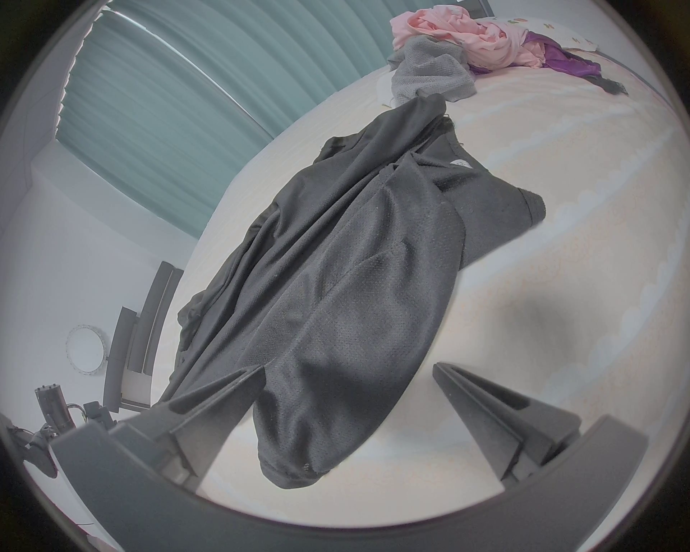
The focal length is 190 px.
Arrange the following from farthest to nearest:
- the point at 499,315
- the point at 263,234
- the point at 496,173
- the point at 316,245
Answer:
the point at 263,234
the point at 316,245
the point at 496,173
the point at 499,315

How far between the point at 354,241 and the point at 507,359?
0.388 feet

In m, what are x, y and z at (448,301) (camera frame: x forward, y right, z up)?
(0.095, 0.058, -0.014)

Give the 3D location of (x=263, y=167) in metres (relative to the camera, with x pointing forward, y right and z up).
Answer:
(0.575, -0.289, 0.388)

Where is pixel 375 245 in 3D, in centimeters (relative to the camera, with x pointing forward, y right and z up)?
(12.6, 2.1, 2.1)

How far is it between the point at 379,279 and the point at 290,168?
374 millimetres

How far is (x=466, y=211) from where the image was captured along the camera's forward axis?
10.8 centimetres

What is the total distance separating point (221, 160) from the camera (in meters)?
1.239

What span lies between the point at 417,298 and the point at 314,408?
92mm

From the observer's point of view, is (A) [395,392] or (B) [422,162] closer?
(A) [395,392]

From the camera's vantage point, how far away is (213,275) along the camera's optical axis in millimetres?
351

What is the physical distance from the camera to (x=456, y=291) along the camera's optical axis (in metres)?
0.097

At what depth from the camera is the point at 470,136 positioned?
13.4 cm

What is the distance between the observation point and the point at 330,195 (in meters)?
0.174

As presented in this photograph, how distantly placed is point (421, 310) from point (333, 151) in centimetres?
22.9

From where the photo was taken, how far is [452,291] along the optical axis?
0.322ft

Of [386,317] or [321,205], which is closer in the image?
[386,317]

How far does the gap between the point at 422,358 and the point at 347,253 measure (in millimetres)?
85

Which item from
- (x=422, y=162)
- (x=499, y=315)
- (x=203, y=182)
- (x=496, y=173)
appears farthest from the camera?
(x=203, y=182)

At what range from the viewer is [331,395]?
0.330 ft

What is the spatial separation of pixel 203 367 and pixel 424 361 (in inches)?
10.29

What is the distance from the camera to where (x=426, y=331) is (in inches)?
3.70

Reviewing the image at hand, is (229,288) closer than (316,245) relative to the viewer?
No
